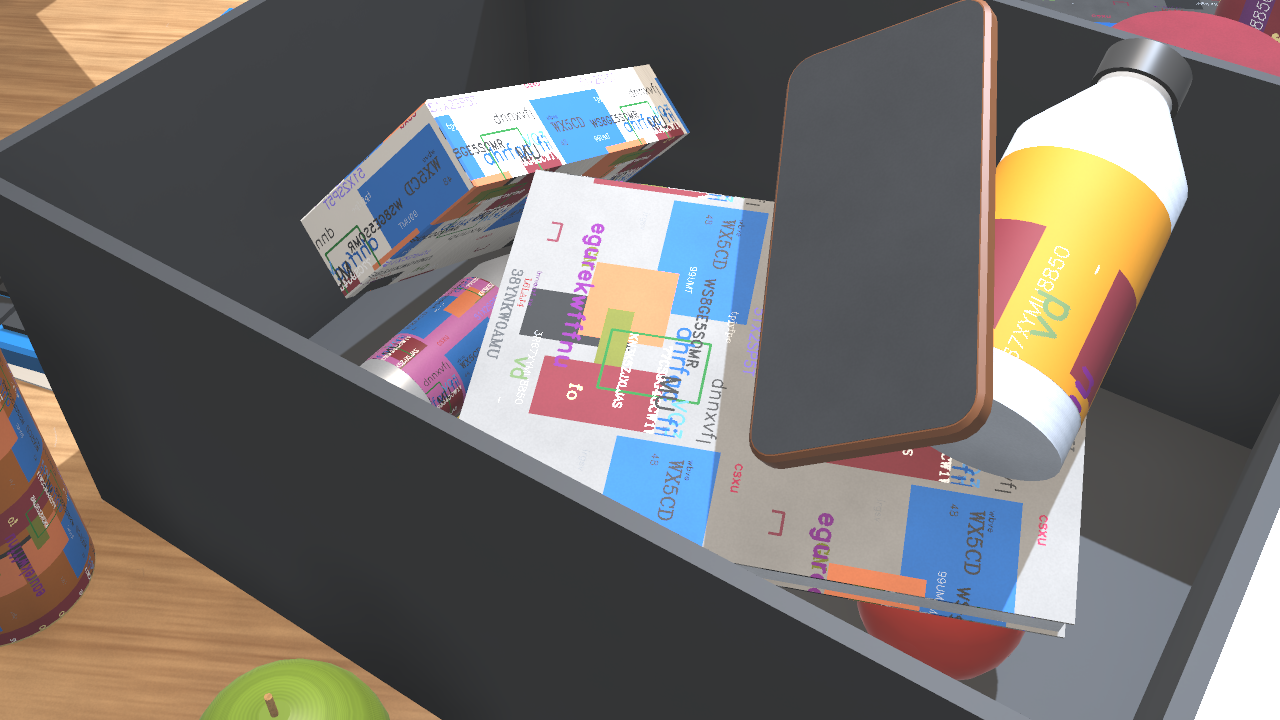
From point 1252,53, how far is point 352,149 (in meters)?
0.384

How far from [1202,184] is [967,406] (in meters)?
0.207

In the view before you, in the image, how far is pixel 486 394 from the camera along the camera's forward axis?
448mm

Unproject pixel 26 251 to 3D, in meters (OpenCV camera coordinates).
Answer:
(-0.204, -0.036, 0.430)

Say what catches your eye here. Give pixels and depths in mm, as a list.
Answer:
- phone (882, 246): 402 mm
- bottle (1076, 252): 386 mm

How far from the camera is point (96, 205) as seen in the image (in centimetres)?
47.3

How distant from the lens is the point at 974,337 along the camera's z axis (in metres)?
0.366

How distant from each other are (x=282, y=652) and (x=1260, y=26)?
0.513 metres

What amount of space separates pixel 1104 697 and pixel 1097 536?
0.076 meters

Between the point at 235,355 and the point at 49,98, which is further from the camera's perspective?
the point at 49,98

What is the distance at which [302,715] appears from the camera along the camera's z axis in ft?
1.323

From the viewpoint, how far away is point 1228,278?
1.695ft

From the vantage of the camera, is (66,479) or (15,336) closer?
(66,479)

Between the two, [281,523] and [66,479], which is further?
[66,479]

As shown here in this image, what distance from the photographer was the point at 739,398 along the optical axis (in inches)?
17.37

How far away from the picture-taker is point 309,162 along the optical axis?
0.560 metres

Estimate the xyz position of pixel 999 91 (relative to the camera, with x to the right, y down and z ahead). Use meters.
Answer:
(0.146, -0.109, 0.525)

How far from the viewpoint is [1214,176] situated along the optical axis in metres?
0.494
